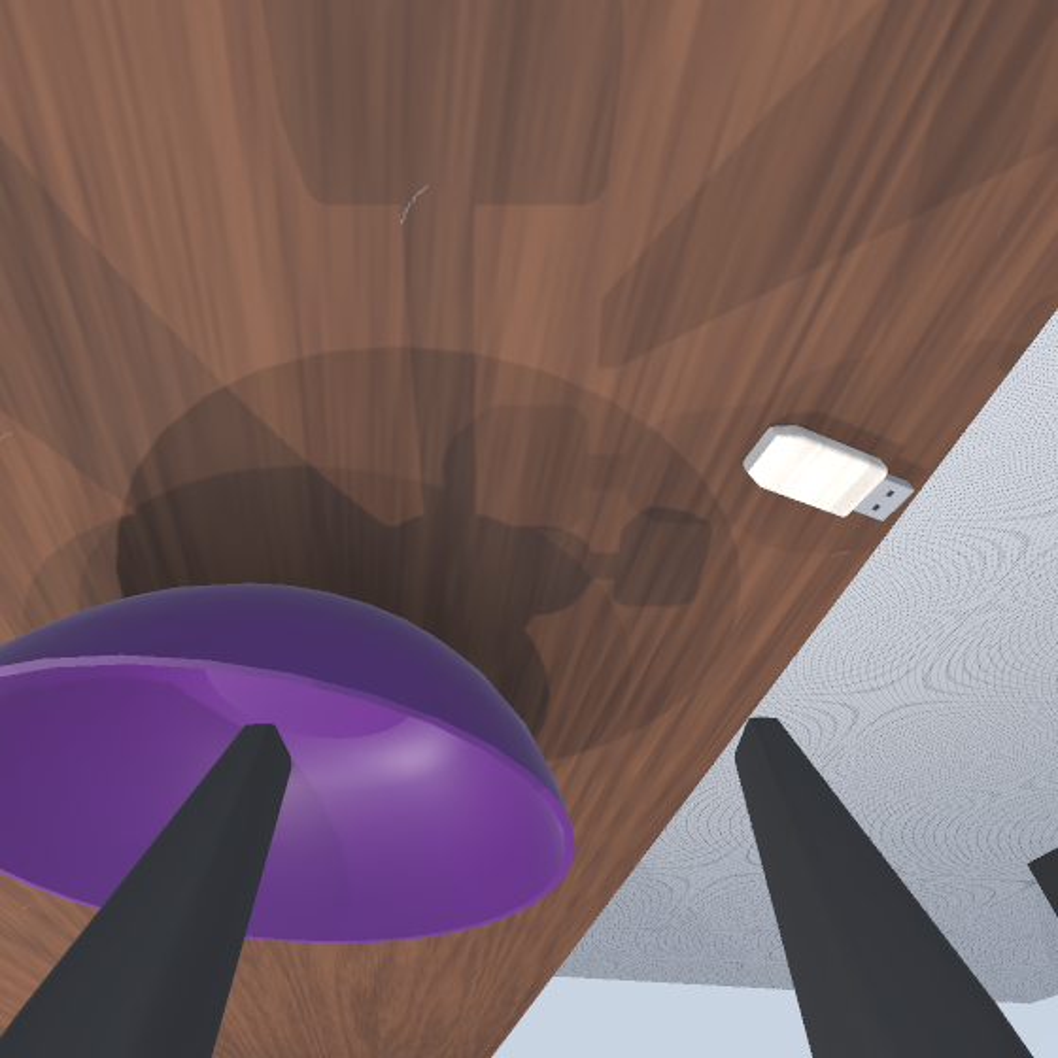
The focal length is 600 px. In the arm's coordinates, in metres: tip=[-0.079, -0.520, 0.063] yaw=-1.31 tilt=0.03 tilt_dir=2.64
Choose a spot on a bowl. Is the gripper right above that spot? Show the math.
Bowl: pixel (359, 777)
Going straight down, the gripper lands at: (520, 489)
Gap right in the picture ≈ -0.072 m
Gap up in the picture ≈ -0.149 m
Picture right, in the arm's axes = (cos(yaw), sin(yaw)) = (cos(-1.31), sin(-1.31)) = (0.258, -0.966)
Picture up, in the arm's axes = (-sin(yaw), cos(yaw)) = (0.966, 0.258)
Move = gap right · picture right + gap up · picture up = -0.072 · (0.258, -0.966) + (-0.149) · (0.966, 0.258) = (-0.163, 0.031) m
New position = tip + move = (-0.079, -0.520) + (-0.163, 0.031) = (-0.242, -0.489) m
Length of the move = √((-0.163)² + 0.031²) = 0.166 m
Lined up (within 0.02 m)? 0.166 ≥ 0.02, so no
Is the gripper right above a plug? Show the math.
Plug: pixel (824, 473)
Going straight down, the gripper lands at: (520, 489)
Gap right in the picture ≈ 0.081 m
Gap up in the picture ≈ 0.012 m
Picture right, in the arm's axes = (cos(yaw), sin(yaw)) = (cos(-1.31), sin(-1.31)) = (0.258, -0.966)
Picture up, in the arm's axes = (-sin(yaw), cos(yaw)) = (0.966, 0.258)
Move = gap right · picture right + gap up · picture up = 0.081 · (0.258, -0.966) + 0.012 · (0.966, 0.258) = (0.032, -0.075) m
New position = tip + move = (-0.079, -0.520) + (0.032, -0.075) = (-0.047, -0.595) m
Length of the move = √(0.032² + (-0.075)²) = 0.082 m
Lined up (within 0.02 m)? 0.082 ≥ 0.02, so no
